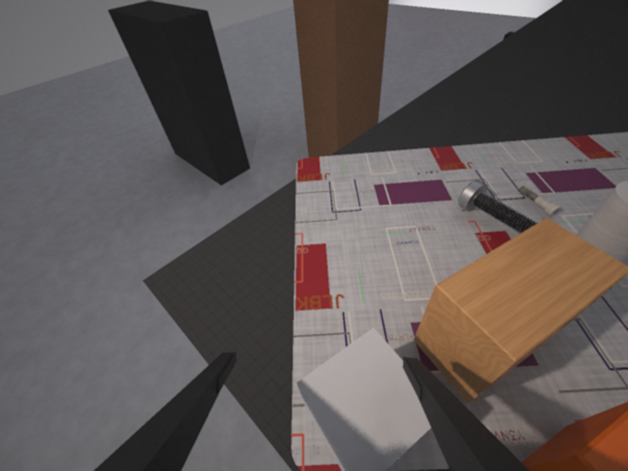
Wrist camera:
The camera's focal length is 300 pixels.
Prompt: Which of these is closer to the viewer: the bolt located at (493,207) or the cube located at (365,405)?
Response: The cube.

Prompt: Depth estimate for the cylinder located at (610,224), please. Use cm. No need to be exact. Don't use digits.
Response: Twenty-one centimetres.

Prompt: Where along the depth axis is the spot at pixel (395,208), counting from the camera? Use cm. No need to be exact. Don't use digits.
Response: Thirty-two centimetres.

